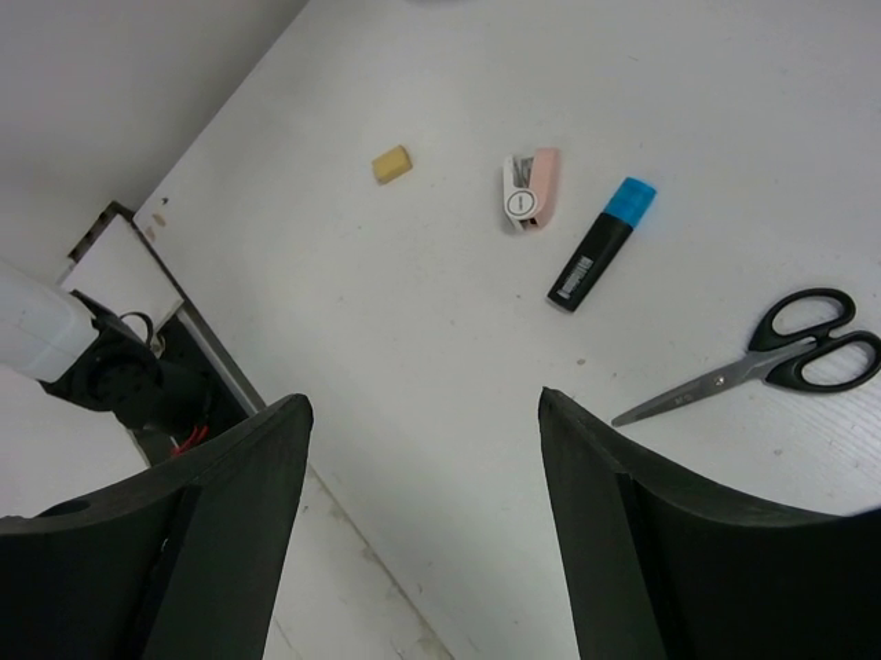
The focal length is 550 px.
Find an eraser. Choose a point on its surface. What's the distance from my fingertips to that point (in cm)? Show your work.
Where the fingertips would meet: at (423, 404), depth ~ 14.9 cm
Eraser: at (393, 164), depth ~ 49.1 cm
Ahead = object depth - fingertip depth = 49.1 - 14.9 = 34.2 cm
Right of the fingertips ~ -4.0 cm
Down from the fingertips ~ -17.3 cm
Total distance = sqrt(ahead**2 + right**2 + down**2) = sqrt(34.2**2 + (-4.0)**2 + (-17.3)**2) = 38.5 cm
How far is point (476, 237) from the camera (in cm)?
44.6
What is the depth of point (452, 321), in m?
0.433
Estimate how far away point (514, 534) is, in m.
0.367
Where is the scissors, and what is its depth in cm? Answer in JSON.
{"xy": [778, 358], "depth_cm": 32.8}
